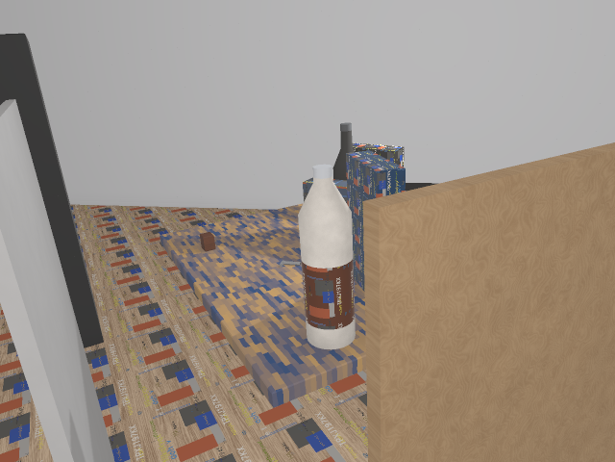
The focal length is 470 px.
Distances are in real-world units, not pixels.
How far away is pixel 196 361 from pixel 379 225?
72.24 inches

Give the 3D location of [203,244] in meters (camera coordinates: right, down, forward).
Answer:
(-0.279, 0.037, 1.252)

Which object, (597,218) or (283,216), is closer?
(597,218)

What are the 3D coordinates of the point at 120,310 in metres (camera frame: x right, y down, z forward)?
(-0.982, 0.417, 2.460)

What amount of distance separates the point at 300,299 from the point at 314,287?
0.21 metres

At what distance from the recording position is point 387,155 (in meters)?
1.25

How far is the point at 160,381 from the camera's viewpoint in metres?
1.89

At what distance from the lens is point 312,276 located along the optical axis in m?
0.77

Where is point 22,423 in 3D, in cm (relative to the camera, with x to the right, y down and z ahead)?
(-104.6, 70.4, 172.0)

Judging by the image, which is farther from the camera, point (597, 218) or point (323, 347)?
point (323, 347)

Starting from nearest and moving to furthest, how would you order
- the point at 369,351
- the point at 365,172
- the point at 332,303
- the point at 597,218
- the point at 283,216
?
the point at 369,351 < the point at 597,218 < the point at 332,303 < the point at 365,172 < the point at 283,216

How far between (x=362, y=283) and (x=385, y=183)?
0.837 feet

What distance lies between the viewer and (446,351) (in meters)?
0.42

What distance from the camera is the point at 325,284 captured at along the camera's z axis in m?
0.76

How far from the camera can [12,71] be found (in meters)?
1.72

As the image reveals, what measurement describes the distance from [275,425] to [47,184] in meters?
1.30

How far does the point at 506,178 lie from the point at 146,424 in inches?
65.07

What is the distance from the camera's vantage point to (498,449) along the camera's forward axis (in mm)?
511

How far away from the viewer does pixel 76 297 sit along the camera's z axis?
206.5 cm

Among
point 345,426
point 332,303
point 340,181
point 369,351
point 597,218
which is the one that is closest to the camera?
point 369,351

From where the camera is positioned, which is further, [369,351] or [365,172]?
[365,172]

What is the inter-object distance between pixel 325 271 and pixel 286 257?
43.6 centimetres

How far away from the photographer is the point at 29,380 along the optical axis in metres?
0.53
